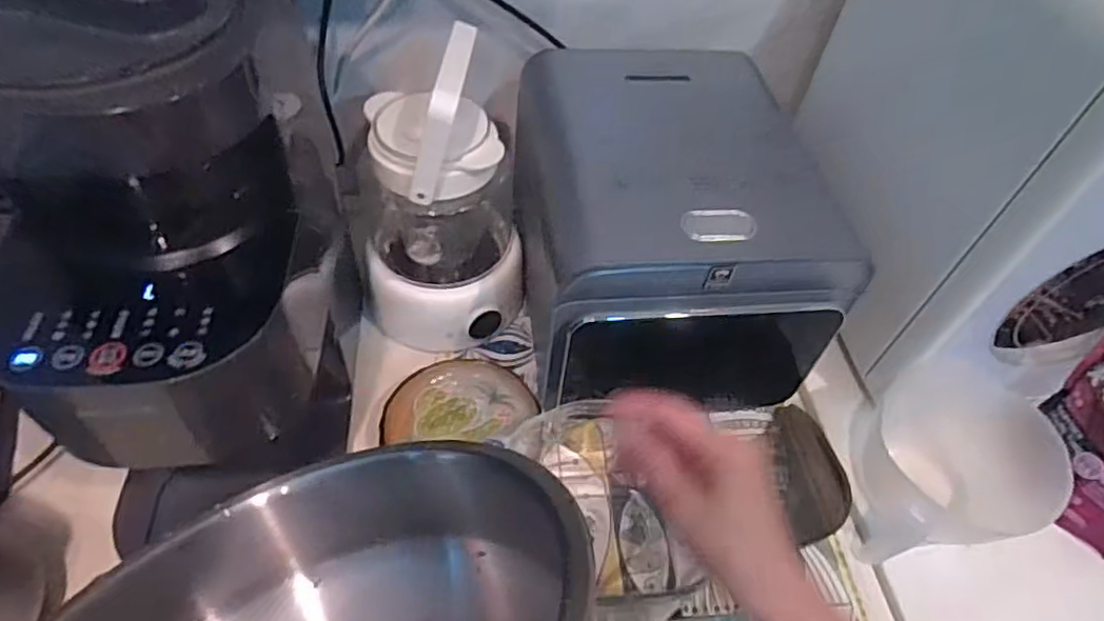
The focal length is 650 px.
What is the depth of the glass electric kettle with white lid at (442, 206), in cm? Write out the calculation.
Edge pixels: (456, 20), (454, 353)
Real span ≈ 30.6 cm
Span in pixels = sqrt((456 - 454)^2 + (353 - 20)^2) = 333 px
Depth = focal length * real span / span in pixels = 650 * 30.6 / 333 = 59.7 cm
